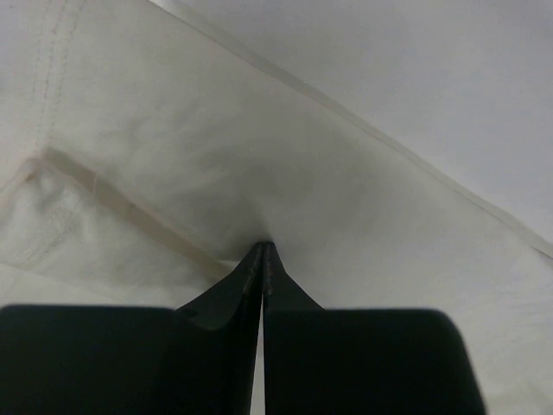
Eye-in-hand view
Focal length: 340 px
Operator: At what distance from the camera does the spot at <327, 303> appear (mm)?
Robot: 173 millimeters
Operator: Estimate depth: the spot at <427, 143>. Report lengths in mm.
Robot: 138 millimeters
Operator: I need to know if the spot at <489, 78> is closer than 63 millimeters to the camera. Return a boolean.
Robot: false
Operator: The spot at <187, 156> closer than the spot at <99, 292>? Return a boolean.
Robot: true
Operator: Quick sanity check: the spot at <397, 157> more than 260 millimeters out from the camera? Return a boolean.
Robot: false
